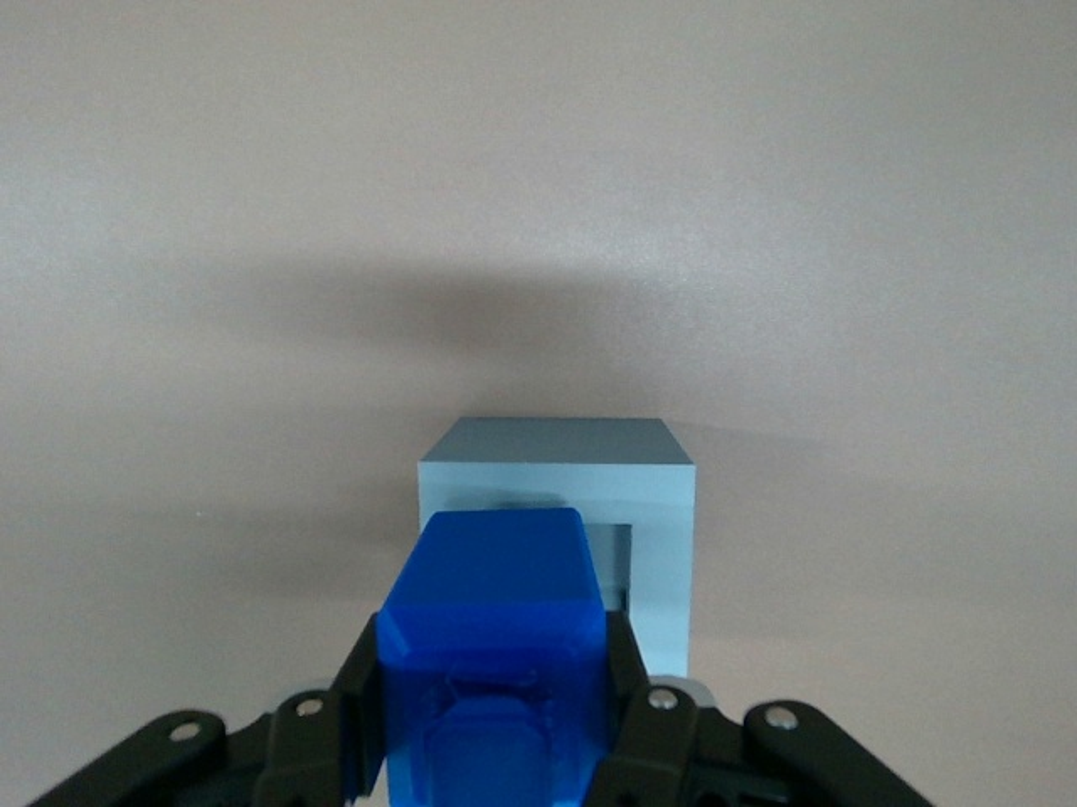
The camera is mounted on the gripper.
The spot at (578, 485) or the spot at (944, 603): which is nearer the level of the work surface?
The spot at (944, 603)
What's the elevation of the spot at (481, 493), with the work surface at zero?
About 8.0 centimeters
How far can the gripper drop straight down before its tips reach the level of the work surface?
About 13.9 centimeters
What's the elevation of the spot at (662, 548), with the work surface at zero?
About 7.9 centimeters
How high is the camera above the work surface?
About 28.4 centimeters
